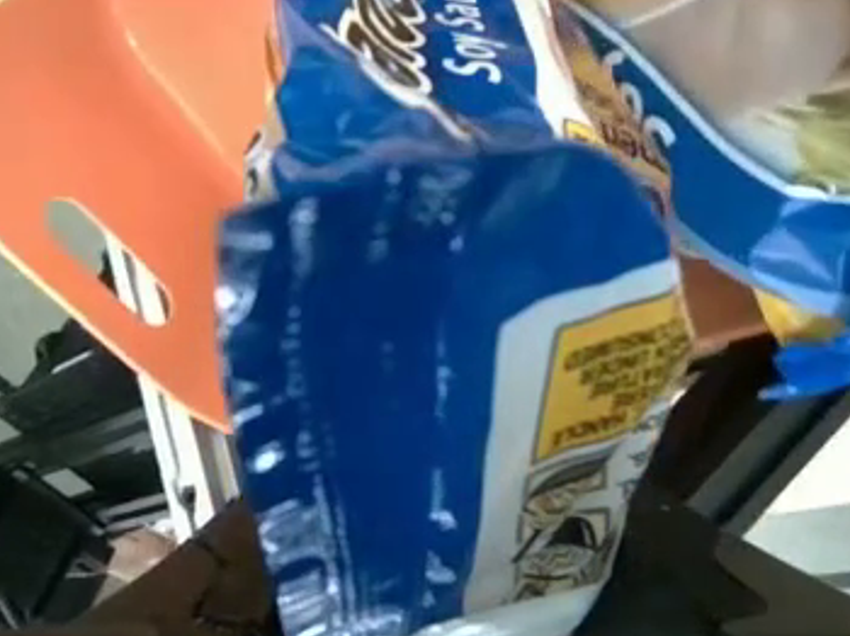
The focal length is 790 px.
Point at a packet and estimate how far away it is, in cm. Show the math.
Position in the image: (455, 336)
Edges: (225, 349), (678, 298)
Size in the image = √((678 - 225)² + (349 - 298)²) = 456 px
Real size ≈ 3.1 cm
Distance from the camera = focal length × real size / size in the image = 790 × 3.1 / 456 = 5.4 cm
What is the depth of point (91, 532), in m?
0.455
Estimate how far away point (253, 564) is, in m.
0.068
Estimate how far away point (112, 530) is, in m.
0.468
